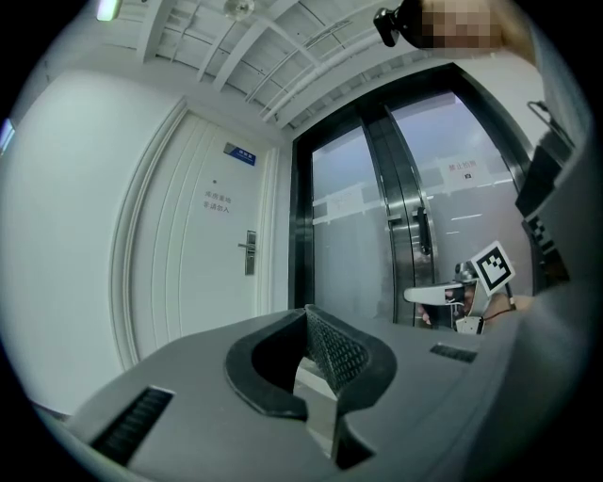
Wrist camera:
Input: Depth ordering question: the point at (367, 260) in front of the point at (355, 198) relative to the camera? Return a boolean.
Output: True
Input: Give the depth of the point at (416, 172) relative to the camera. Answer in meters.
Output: 0.723 m.
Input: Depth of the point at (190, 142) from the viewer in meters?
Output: 0.754 m.
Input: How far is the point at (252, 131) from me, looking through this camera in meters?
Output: 1.154 m.
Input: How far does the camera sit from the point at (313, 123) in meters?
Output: 1.418 m.
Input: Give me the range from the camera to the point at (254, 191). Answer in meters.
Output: 1.148 m.
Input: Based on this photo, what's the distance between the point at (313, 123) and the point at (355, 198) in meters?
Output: 1.156 m.
